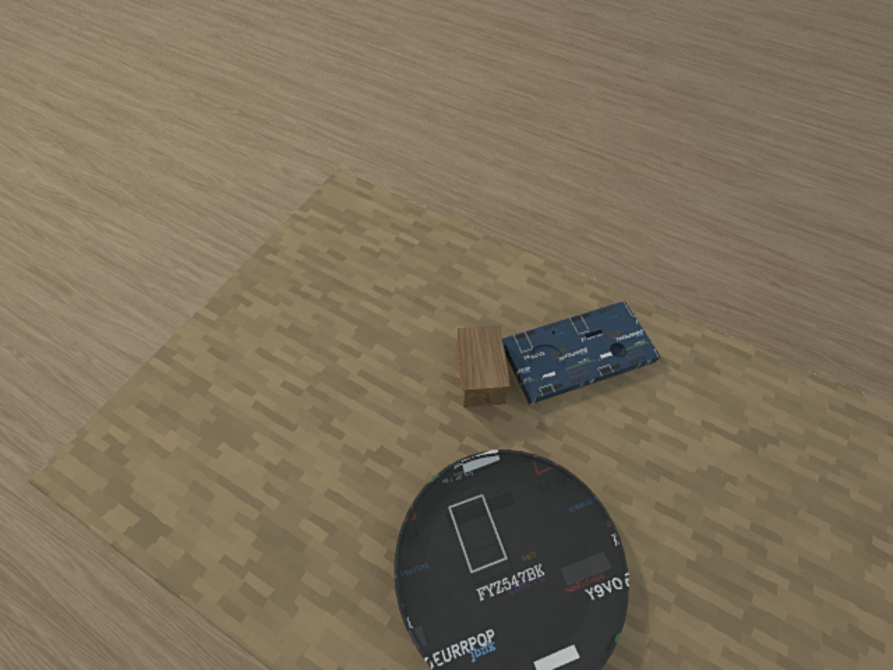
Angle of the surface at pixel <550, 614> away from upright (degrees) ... 90
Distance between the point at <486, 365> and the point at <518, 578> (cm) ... 19.5
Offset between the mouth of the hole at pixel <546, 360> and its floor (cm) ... 0.3
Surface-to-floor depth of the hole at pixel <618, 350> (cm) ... 0.9
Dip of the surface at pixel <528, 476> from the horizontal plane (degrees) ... 23
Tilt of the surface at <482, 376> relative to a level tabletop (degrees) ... 0
